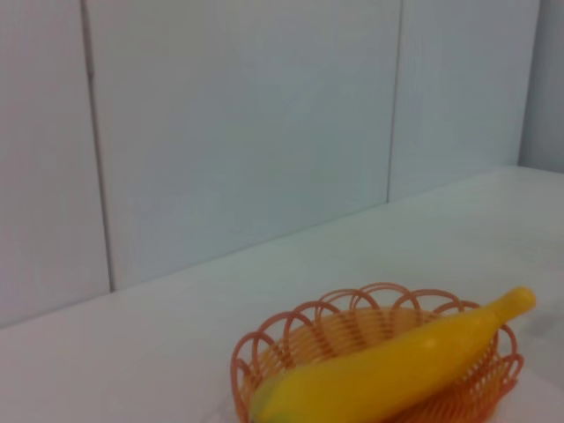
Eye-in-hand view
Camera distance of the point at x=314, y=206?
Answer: About 24.0in.
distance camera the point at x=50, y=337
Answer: Somewhere near 15.7in.
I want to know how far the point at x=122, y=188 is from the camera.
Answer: It's roughly 17.4in from the lens.
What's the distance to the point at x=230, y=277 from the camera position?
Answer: Roughly 19.5in.
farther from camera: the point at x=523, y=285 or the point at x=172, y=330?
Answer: The more distant is the point at x=523, y=285.
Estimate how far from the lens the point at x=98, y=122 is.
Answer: It's about 16.3in away.
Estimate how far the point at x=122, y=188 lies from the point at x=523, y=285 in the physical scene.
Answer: About 14.0in apart.
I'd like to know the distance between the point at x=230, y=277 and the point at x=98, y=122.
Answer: My estimate is 7.1in.
